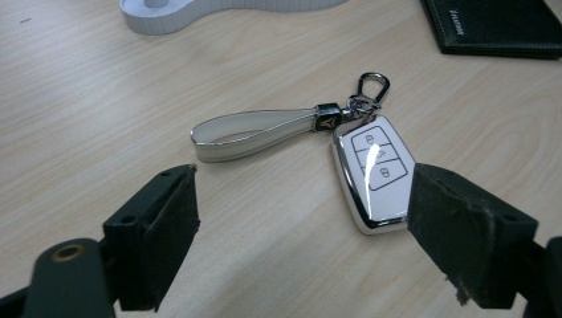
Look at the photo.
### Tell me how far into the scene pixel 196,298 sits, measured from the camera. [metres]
0.127 metres.

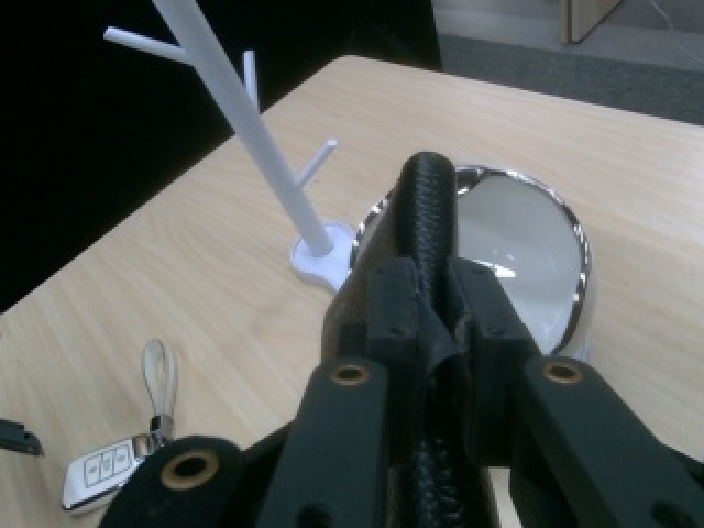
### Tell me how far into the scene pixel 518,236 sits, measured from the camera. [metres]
0.257 metres.

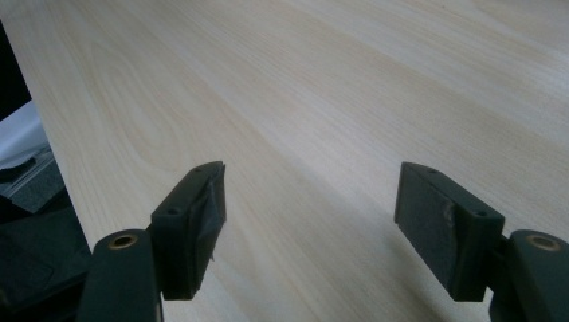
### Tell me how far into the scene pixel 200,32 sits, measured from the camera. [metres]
0.216 metres.

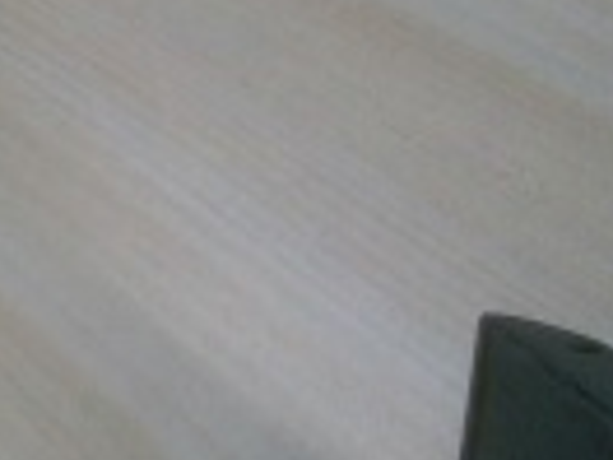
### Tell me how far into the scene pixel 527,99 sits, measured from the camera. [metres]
0.169 metres.

